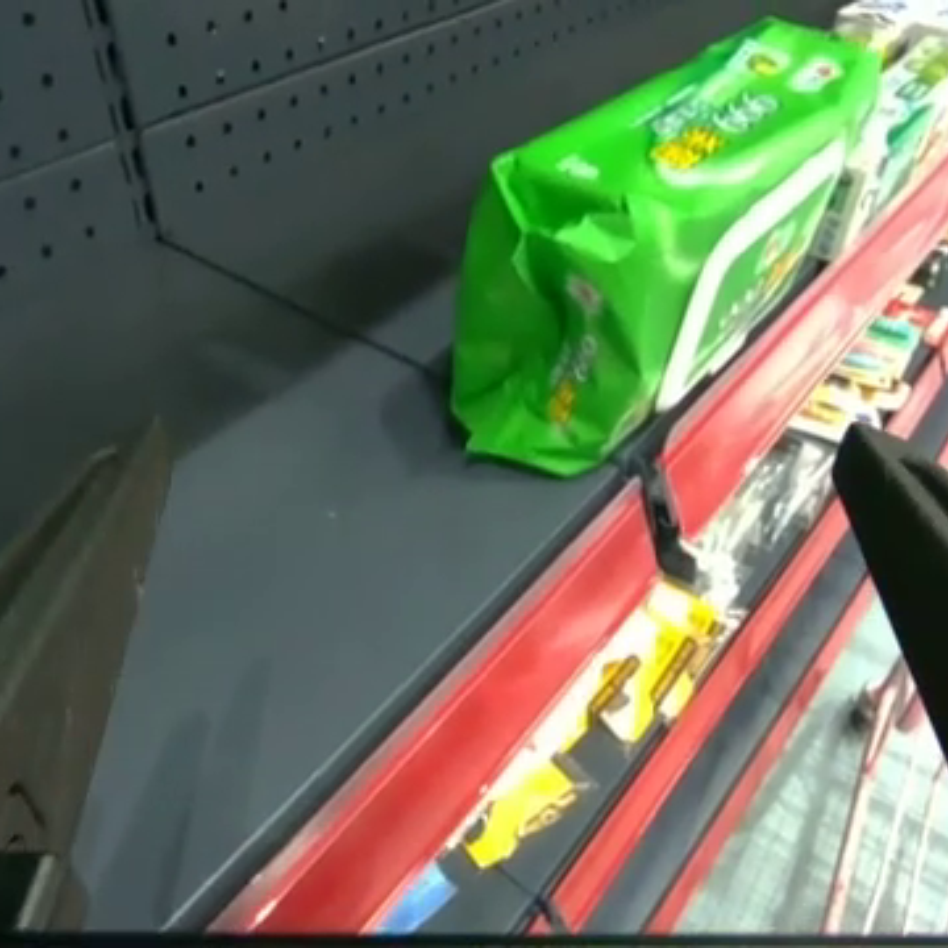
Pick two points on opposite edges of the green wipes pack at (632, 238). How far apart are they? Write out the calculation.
Actual span ≈ 21.3 cm
Opposite edges: (450, 396), (857, 44)
Span in the image = √((857 − 450)² + (396 − 44)²) = 538 px
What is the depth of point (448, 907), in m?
0.607
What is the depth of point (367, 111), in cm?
56.1
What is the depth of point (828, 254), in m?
0.427
